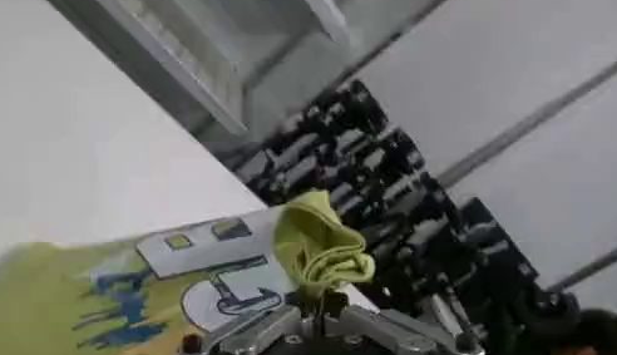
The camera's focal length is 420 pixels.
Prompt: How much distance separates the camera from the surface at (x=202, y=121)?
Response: approximately 1404 millimeters

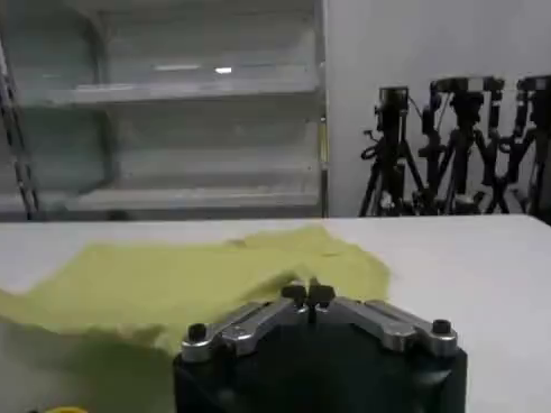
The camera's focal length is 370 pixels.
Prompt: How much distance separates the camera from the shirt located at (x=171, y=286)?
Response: approximately 513 millimeters

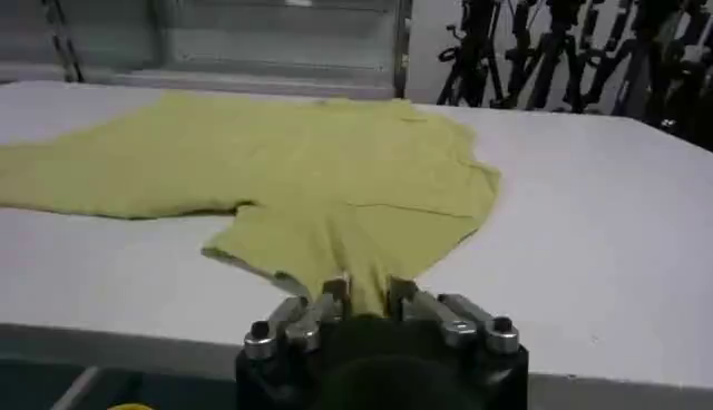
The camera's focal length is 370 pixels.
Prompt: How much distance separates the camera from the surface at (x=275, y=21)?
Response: approximately 1389 millimeters

